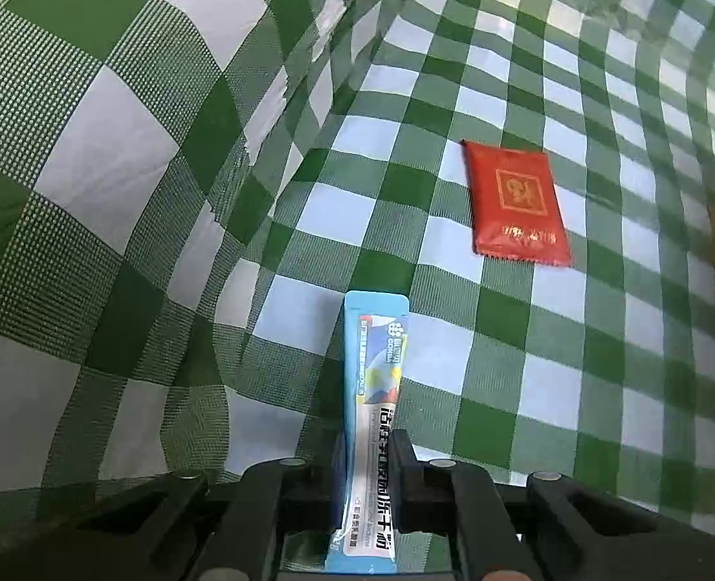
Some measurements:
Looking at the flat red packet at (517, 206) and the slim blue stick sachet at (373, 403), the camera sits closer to the slim blue stick sachet.
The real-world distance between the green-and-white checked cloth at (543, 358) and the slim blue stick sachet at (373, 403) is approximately 4.4 inches.
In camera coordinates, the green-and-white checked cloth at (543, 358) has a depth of 8.5 inches.
